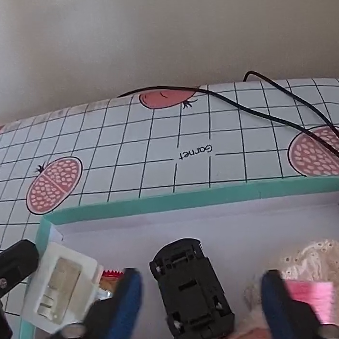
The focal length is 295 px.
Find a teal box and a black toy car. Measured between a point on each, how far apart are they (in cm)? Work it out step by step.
Teal box: pixel (193, 196), depth ≈ 20.0 cm
Black toy car: pixel (193, 298), depth ≈ 15.7 cm
Gap across the image ≈ 5.7 cm
Depth gap = 20.0 − 15.7 = 4.3 cm
Distance = √(gap across the image² + depth gap²) = √(5.7² + 4.3²) = 7.1 cm
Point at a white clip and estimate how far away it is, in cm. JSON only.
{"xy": [61, 286], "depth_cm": 14.9}
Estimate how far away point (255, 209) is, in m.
0.21
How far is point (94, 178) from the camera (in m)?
0.26
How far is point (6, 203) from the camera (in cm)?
26.9
